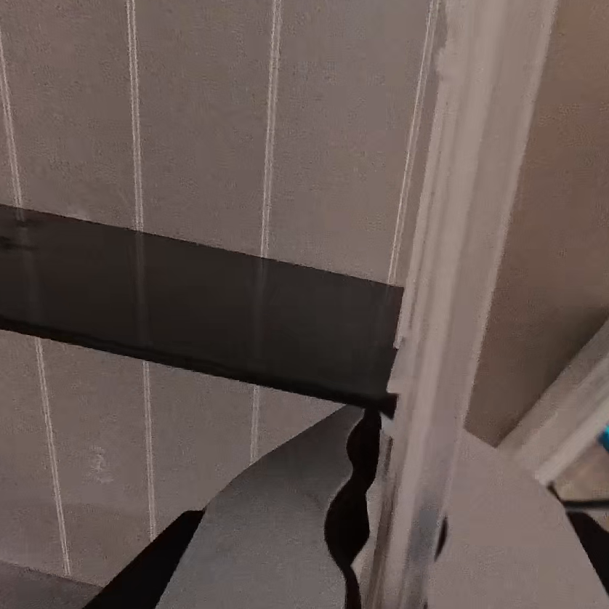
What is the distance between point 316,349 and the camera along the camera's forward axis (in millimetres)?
115

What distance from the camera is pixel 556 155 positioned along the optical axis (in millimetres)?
231

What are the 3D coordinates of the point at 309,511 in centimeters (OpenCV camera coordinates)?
(0.1, 3.4, 9.2)

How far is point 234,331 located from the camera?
0.395 ft

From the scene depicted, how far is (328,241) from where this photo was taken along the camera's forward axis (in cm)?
17.1

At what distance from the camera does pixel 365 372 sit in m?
0.107

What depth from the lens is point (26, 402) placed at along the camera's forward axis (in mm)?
202

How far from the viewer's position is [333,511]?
92 mm

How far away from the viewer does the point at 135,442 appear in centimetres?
19.8

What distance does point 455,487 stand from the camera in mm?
94
